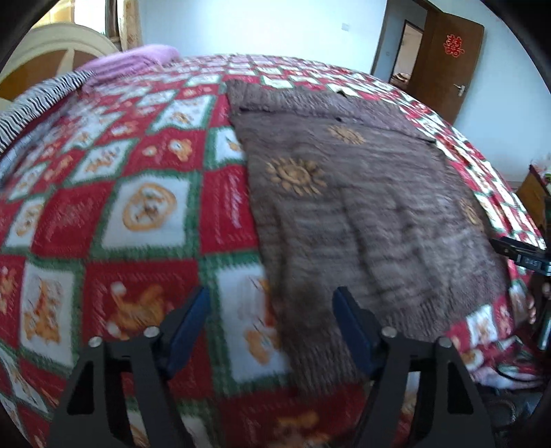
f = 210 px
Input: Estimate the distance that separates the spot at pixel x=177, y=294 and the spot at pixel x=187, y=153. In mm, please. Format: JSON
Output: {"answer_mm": 147}
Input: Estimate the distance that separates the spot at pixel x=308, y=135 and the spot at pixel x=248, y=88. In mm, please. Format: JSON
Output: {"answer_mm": 212}
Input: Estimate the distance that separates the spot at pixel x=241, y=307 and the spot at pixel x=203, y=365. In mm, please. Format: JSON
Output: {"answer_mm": 43}
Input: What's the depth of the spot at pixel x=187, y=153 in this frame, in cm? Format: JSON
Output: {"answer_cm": 19.7}
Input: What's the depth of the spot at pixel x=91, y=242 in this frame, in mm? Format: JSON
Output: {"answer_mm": 125}
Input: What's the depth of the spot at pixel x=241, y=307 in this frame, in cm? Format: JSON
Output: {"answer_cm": 12.1}
